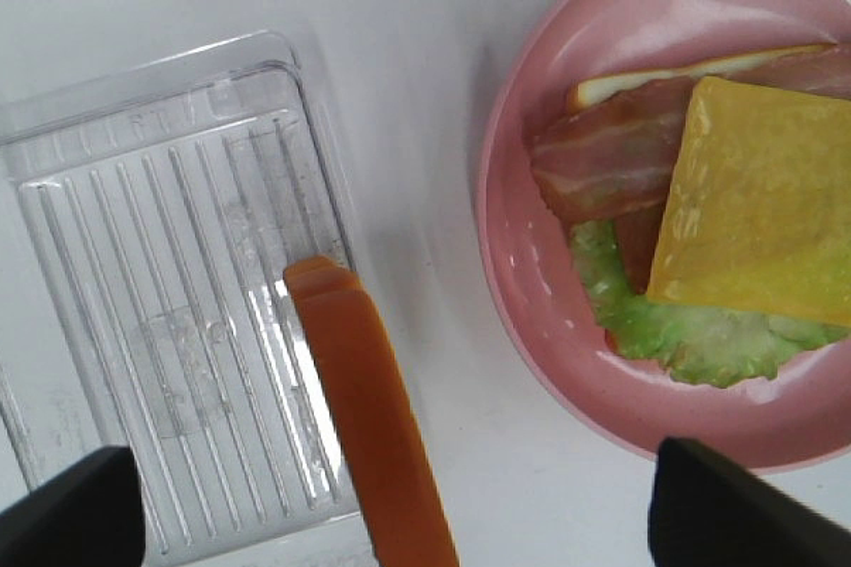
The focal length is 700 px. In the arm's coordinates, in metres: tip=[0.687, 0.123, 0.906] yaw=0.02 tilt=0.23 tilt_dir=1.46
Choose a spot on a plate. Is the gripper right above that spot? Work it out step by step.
Plate: pixel (783, 423)
Where the gripper would land: (386, 421)
Error right in the picture ≈ 0.167 m
Error up in the picture ≈ -0.034 m
Picture right, in the arm's axes = (cos(yaw), sin(yaw)) = (cos(0.02), sin(0.02)) = (1.000, 0.020)
Picture up, in the arm's axes = (-sin(yaw), cos(yaw)) = (-0.020, 1.000)
Move = error right × picture right + error up × picture up = 0.167 × (1.000, 0.020) + (-0.034) × (-0.020, 1.000) = (0.168, -0.031) m
New position = tip + move = (0.687, 0.123) + (0.168, -0.031) = (0.855, 0.092) m
Distance to move = √(0.168² + (-0.031)²) = 0.171 m
Lined up (within 0.02 m)? 0.171 ≥ 0.02, so no
